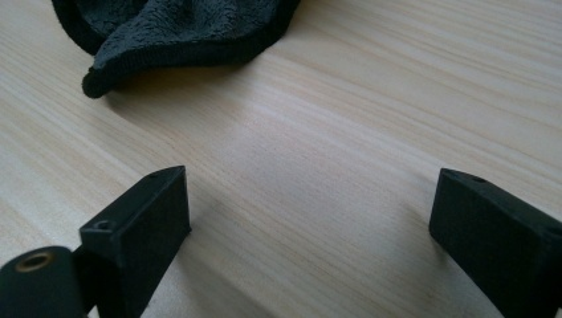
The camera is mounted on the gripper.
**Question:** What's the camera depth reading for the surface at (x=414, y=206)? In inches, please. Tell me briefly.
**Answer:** I'd estimate 4.1 inches.

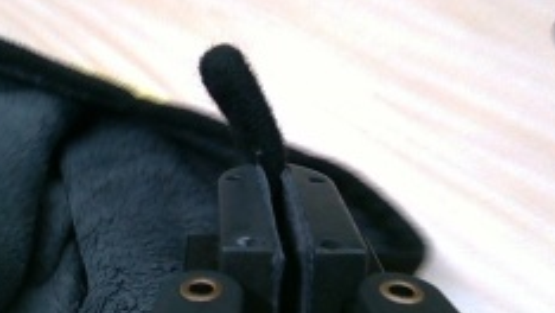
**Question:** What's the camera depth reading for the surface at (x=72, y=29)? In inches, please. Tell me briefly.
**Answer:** I'd estimate 10.4 inches.

